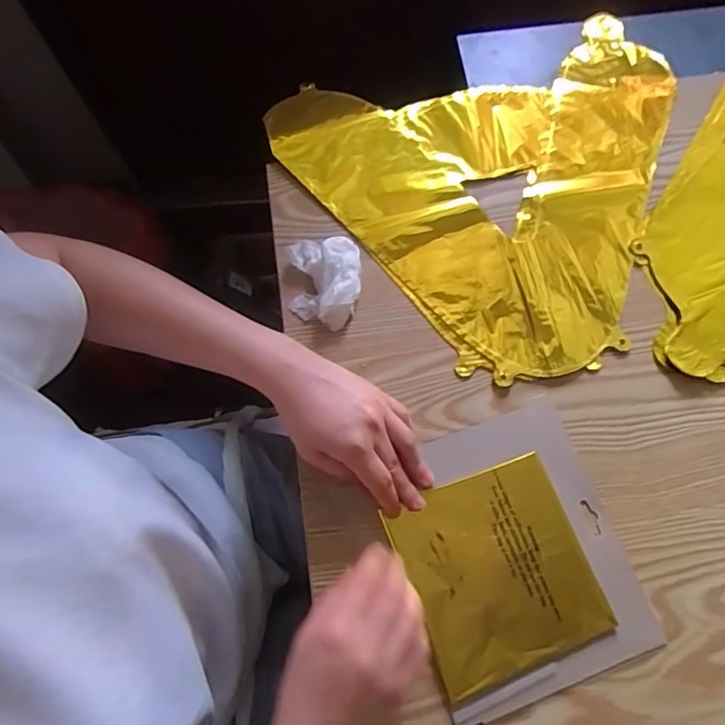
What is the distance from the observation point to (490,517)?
1.366ft

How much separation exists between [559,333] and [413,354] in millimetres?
126

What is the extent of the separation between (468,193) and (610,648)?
39.0 centimetres

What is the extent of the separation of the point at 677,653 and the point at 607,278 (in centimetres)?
29.8

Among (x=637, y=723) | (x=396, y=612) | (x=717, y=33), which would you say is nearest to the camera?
(x=396, y=612)

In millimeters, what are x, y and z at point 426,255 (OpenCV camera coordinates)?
(57, -96, 485)

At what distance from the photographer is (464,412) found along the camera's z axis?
0.45 meters

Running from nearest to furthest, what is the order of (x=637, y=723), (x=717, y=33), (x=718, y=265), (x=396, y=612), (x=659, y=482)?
(x=396, y=612) → (x=637, y=723) → (x=659, y=482) → (x=718, y=265) → (x=717, y=33)

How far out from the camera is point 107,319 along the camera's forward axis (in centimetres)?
40.8

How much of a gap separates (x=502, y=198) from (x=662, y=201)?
0.15 m

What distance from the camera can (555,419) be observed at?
0.44m

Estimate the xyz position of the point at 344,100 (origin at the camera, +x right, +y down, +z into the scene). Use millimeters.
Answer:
(-18, -263, 546)

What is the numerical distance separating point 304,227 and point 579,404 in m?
0.28

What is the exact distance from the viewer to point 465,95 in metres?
0.53

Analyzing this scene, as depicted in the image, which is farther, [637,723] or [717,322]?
[717,322]

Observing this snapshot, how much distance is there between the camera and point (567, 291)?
18.75 inches

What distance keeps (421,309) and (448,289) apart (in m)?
0.03

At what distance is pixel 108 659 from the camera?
25.6 centimetres

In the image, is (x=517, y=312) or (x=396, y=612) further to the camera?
(x=517, y=312)

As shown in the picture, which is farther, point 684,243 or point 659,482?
point 684,243

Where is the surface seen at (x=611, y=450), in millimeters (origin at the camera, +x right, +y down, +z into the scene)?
(201, 71, 438)

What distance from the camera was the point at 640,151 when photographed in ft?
1.71

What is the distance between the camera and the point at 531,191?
1.663 ft
